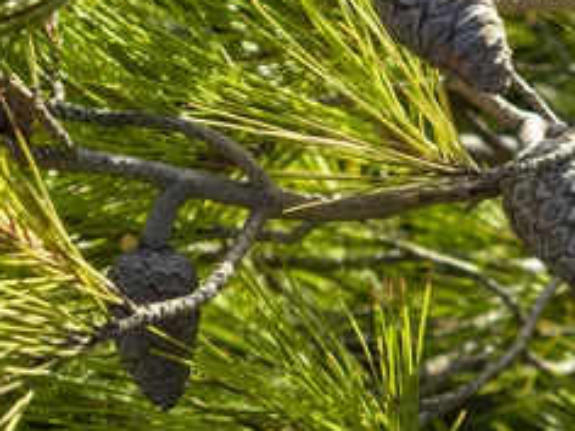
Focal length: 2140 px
Q: What distance separates the grey pine cone at pixel x=174, y=334 from the point at x=254, y=105 in cm? A rough figure will do. Reply in plain English.
A: Approximately 13 cm.
Q: How far is the grey pine cone at pixel x=174, y=334 from where the picture was taken in cm? A rough figure will do. Reply in plain English.
A: About 95 cm.
Q: From this vantage point, how far off is the point at x=40, y=269 in cm? A rough figure will do. Reply in plain English.
A: I'd estimate 90 cm.
Q: Under 170 cm from the camera, the point at x=254, y=105?
A: Yes.
